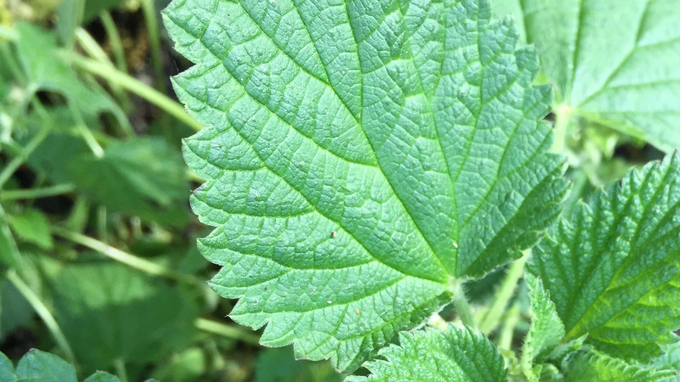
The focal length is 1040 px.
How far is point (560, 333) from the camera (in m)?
0.195
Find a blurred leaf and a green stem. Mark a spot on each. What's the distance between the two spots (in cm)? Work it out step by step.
Blurred leaf: at (121, 314), depth ≈ 27.3 cm
Green stem: at (121, 256), depth ≈ 27.5 cm
Offset in the image plane ≈ 1.5 cm
Depth offset = 27.5 - 27.3 = 0.2 cm
Distance = √(offset in the image plane² + depth offset²) = √(1.5² + 0.2²) = 1.5 cm
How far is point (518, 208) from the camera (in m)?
0.190
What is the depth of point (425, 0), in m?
0.177
